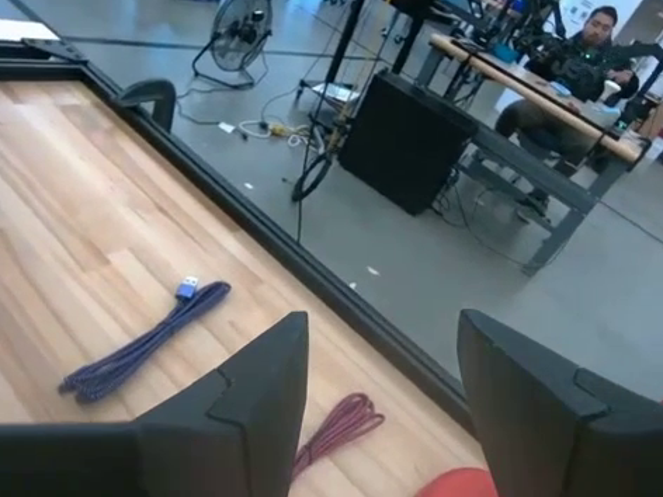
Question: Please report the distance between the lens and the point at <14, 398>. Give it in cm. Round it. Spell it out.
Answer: thirty-one centimetres

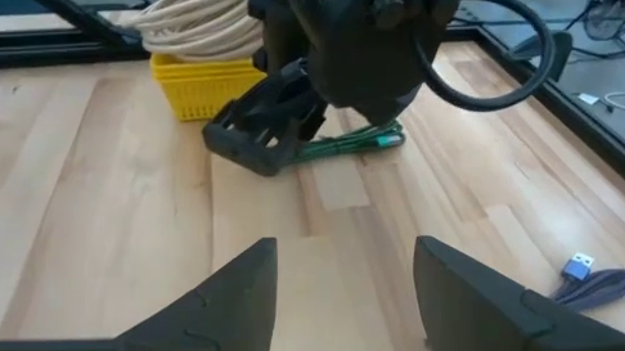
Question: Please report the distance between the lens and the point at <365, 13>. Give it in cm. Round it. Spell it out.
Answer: seventeen centimetres

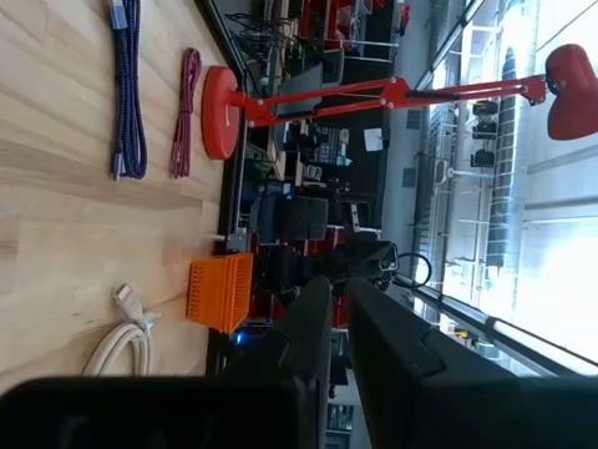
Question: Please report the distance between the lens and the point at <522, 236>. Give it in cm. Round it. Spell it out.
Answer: three hundred seventy-three centimetres

